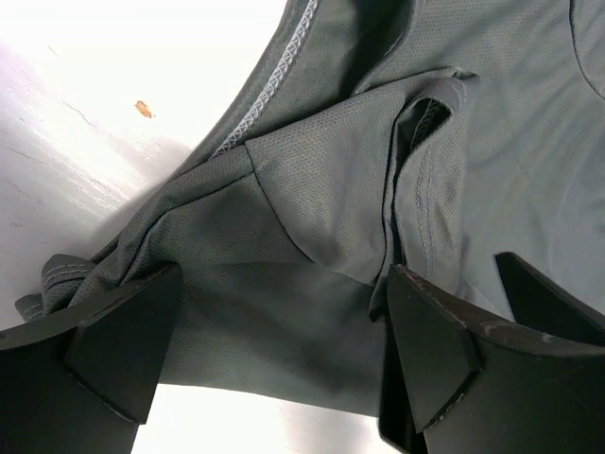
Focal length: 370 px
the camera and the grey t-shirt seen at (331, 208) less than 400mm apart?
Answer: Yes.
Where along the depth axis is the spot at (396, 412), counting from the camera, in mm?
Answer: About 192mm from the camera.
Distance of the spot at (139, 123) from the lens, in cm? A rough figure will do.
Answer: Roughly 12cm from the viewpoint.
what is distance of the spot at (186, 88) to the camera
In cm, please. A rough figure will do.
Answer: Its depth is about 12cm.
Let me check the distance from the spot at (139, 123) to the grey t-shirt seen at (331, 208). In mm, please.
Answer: Close to 85mm.
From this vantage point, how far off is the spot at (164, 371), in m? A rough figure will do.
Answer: 0.16m.
